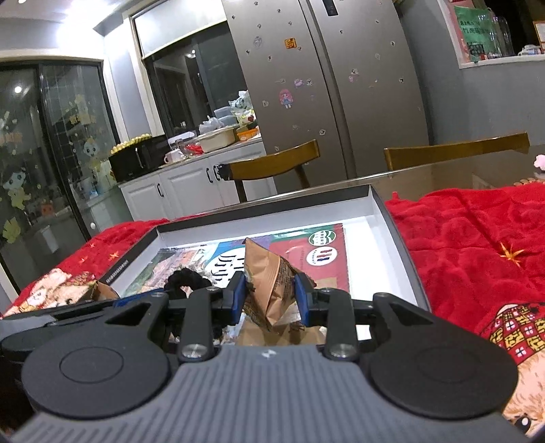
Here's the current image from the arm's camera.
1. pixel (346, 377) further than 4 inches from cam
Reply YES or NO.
NO.
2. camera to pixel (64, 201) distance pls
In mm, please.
1509 millimeters.
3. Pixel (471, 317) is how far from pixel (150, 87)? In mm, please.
2670 millimeters.
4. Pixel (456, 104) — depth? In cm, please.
89.6 centimeters.
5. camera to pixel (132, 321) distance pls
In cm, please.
7.4 centimeters.
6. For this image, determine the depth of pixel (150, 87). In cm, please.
204.5 centimeters.
